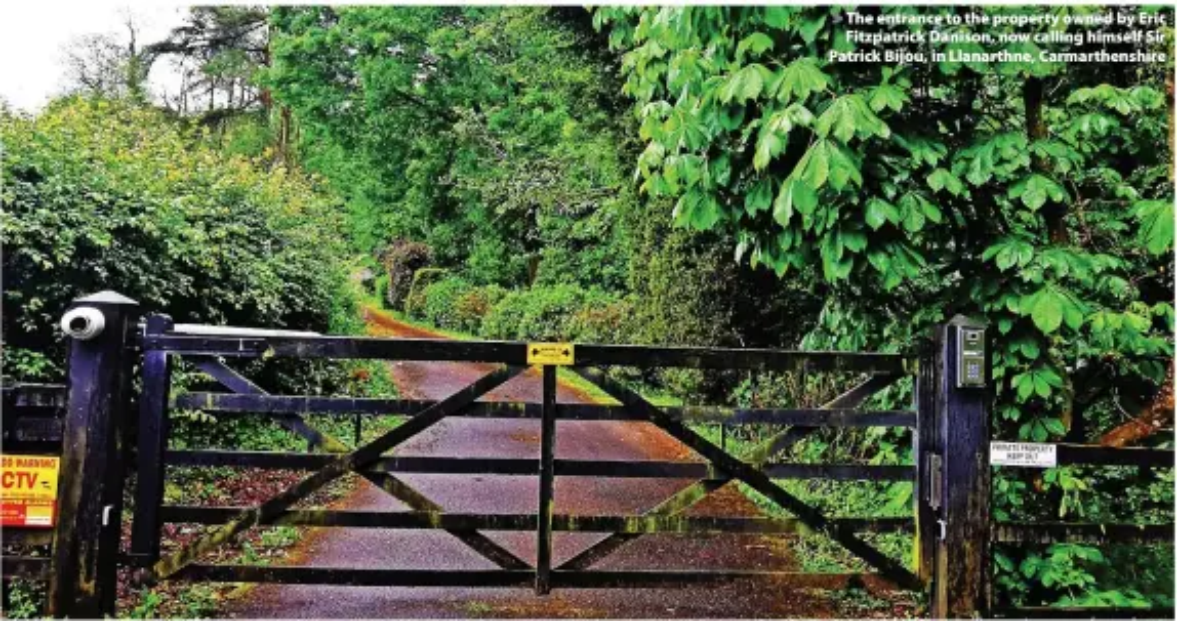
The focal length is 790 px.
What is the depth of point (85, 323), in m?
3.88
